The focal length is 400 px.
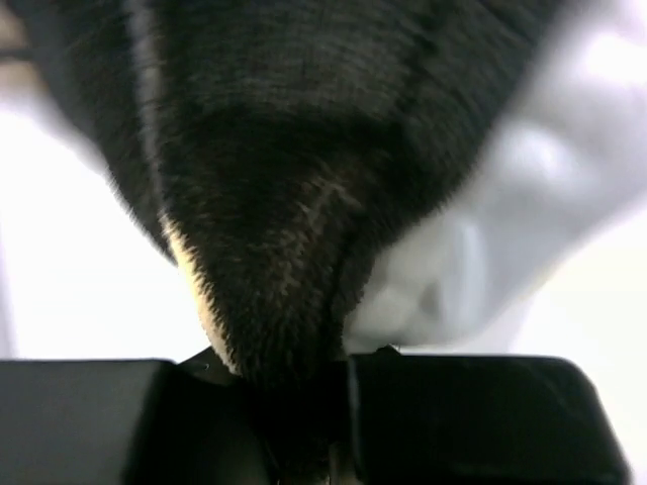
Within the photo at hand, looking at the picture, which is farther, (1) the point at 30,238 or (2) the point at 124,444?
(1) the point at 30,238

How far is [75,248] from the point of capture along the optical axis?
0.496 meters

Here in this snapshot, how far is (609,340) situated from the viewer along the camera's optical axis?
240 millimetres

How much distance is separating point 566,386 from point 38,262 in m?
0.653

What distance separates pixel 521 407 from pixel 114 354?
1.830 ft

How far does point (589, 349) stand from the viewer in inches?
9.70

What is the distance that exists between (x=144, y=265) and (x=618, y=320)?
42.2 centimetres

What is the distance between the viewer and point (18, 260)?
1.715 ft

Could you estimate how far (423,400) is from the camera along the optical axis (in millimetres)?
33

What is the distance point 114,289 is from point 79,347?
141 mm

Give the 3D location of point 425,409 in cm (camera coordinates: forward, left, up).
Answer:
(3.3, -0.8, -1.3)

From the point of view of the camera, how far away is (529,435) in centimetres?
3.2

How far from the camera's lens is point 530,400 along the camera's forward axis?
33mm

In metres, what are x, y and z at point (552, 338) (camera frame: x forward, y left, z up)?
(0.254, -0.148, -0.056)

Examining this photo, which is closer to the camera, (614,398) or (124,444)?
(124,444)

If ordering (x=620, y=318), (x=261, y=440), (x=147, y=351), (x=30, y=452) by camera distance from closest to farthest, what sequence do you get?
(x=30, y=452) < (x=261, y=440) < (x=620, y=318) < (x=147, y=351)

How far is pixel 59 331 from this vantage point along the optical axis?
56.5 cm
